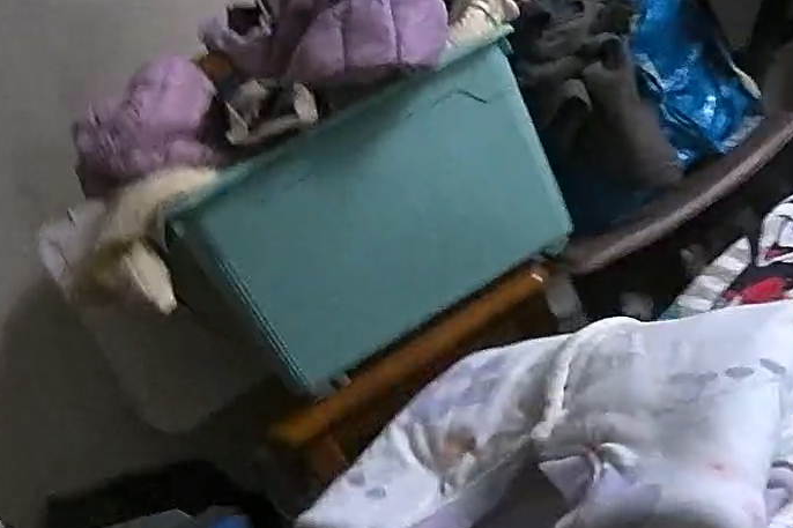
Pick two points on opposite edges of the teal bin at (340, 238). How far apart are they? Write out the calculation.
Real size ≈ 27.6 cm
Opposite edges: (316, 127), (420, 324)
Size in pixels = sqrt((420 - 316)^2 + (324 - 127)^2) = 223 px
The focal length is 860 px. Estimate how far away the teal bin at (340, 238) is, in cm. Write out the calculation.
Distance = focal length * real size / size in pixels = 860 * 27.6 / 223 = 106.4 cm
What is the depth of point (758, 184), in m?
1.212
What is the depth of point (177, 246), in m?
0.977
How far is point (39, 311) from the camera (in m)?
1.271
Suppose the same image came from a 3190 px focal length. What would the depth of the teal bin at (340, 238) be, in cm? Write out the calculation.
Distance = focal length * real size / size in pixels = 3190 * 27.6 / 223 = 394.8 cm
